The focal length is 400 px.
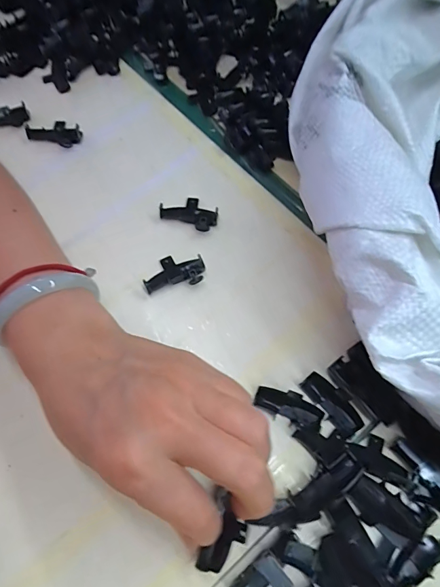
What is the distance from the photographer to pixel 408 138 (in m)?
0.201

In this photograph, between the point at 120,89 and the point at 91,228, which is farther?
the point at 120,89

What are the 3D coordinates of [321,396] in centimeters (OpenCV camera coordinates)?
(6.1, 6.2, 23.9)

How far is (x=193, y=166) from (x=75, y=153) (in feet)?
0.314

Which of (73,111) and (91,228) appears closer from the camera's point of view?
(91,228)

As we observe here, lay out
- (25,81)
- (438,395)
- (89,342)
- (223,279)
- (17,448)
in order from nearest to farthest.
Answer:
(438,395) < (89,342) < (17,448) < (223,279) < (25,81)

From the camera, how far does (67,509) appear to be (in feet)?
0.706

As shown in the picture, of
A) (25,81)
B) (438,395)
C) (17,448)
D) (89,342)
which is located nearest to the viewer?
(438,395)

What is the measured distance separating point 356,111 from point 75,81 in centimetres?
26.4

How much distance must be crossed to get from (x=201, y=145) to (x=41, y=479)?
0.254 meters

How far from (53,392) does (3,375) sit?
0.075 metres

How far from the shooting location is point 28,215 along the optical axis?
0.231 m

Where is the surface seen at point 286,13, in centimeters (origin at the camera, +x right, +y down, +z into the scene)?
(6.2, -25.9, 36.7)

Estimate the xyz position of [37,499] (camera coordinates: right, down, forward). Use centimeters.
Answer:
(-10.0, 11.3, 21.8)

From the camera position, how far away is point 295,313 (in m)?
0.258

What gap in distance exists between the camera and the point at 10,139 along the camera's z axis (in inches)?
12.45

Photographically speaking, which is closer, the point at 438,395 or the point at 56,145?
the point at 438,395

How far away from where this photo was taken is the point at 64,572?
20.5 centimetres

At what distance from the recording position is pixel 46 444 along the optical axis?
0.735ft

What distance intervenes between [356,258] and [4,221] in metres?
0.188

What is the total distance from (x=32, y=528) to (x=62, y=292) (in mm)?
129

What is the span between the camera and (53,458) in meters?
0.222

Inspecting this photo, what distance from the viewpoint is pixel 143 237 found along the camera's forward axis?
0.280m
